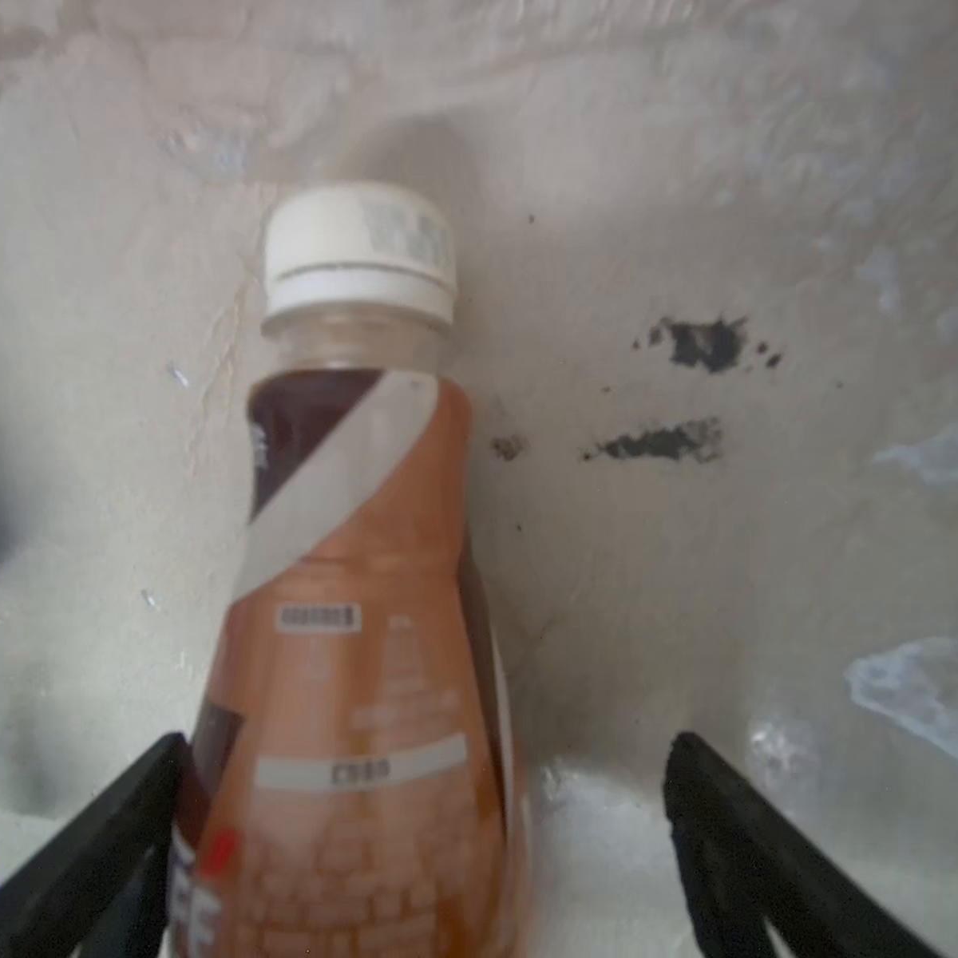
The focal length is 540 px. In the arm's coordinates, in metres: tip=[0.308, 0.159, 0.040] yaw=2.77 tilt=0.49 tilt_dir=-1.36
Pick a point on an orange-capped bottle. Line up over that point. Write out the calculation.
Orange-capped bottle: at (350, 836)
Where the gripper would land: (424, 781)
Error right in the image ≈ -0.001 m
Error up in the image ≈ 0.010 m (measured parallel to the ground, though from here the point appears below the landing spot)
Image right, in the arm's axes = (cos(yaw), sin(yaw)) = (cos(2.77), sin(2.77)) = (-0.932, 0.363)
Image up, in the arm's axes = (-sin(yaw), cos(yaw)) = (-0.363, -0.932)
Move = error right × image right + error up × image up = -0.001 × (-0.932, 0.363) + 0.010 × (-0.363, -0.932) = (-0.003, -0.010) m
Target = tip + move = (0.308, 0.159) + (-0.003, -0.010) = (0.305, 0.149) m
Length of the move = √((-0.003)² + (-0.010)²) = 0.010 m
Lined up to begin with (within 0.02 m)? 0.010 < 0.02, so yes
